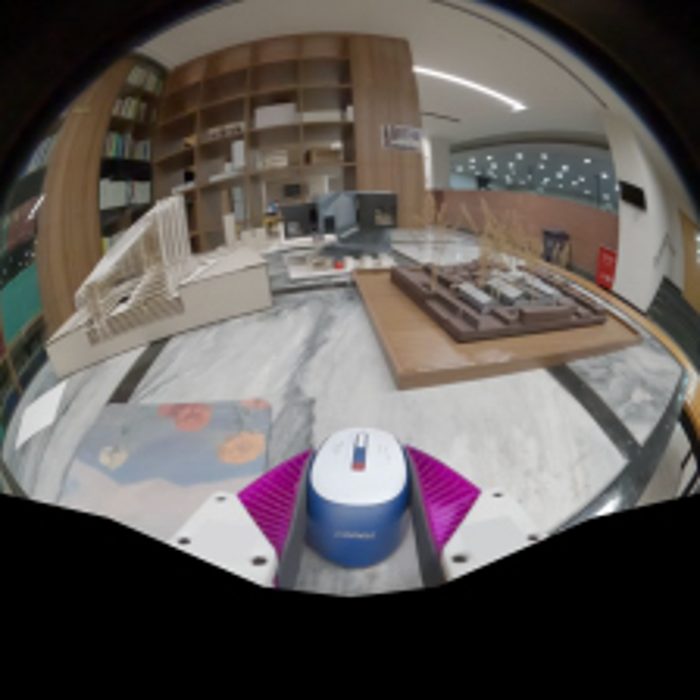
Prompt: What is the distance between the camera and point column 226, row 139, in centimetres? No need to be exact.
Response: 186 centimetres

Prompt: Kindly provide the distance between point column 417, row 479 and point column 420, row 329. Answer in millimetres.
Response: 281 millimetres

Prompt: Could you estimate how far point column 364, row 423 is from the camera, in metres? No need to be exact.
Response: 0.24 metres

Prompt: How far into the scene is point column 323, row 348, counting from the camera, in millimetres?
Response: 357 millimetres

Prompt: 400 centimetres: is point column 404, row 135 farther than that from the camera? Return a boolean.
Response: false

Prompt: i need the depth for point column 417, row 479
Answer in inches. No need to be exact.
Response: 5 inches

